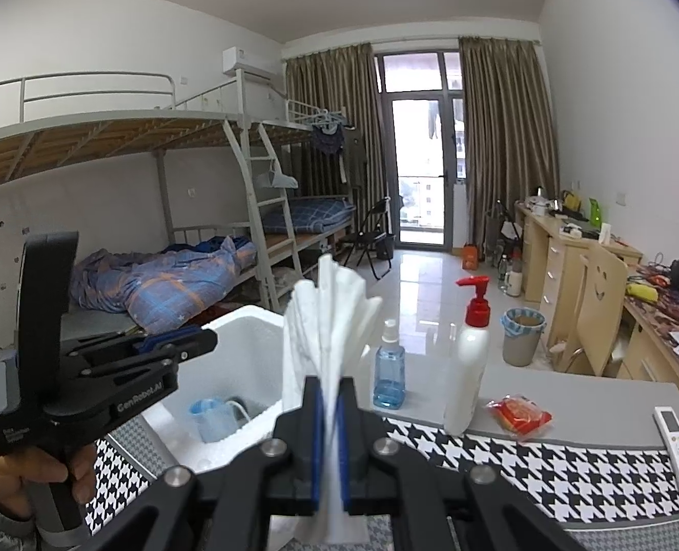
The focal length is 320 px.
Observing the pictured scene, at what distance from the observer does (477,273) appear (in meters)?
3.017

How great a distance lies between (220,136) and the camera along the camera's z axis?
2.367 meters

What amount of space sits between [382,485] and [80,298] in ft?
7.157

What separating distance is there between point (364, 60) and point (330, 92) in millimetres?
619

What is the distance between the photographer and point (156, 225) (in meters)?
2.312

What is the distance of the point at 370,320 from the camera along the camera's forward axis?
0.143 m

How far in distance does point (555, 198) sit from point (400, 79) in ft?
7.693

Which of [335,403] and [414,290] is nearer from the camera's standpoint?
[335,403]

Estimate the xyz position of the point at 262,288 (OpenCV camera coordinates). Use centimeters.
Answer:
(-54.8, 8.6, 220.1)

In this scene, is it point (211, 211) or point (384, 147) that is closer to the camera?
point (211, 211)

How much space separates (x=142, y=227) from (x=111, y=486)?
2432 millimetres

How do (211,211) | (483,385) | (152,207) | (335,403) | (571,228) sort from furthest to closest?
(211,211) > (152,207) > (571,228) > (483,385) > (335,403)

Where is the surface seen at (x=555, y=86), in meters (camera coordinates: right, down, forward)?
(2.380, -2.169, 2.384)

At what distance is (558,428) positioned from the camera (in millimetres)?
312

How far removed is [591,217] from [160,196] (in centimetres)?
352.2

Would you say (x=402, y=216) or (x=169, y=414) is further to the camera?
(x=402, y=216)

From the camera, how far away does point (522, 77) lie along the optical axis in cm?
262.1

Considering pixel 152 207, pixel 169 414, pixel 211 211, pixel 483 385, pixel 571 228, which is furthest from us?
pixel 211 211

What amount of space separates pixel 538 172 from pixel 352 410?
383.2 centimetres

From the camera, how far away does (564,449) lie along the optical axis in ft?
0.904

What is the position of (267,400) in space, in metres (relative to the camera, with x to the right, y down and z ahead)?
(-0.088, 0.152, 0.356)

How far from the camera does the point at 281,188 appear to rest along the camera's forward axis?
6.960 ft

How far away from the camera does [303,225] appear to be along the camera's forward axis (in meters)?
3.216
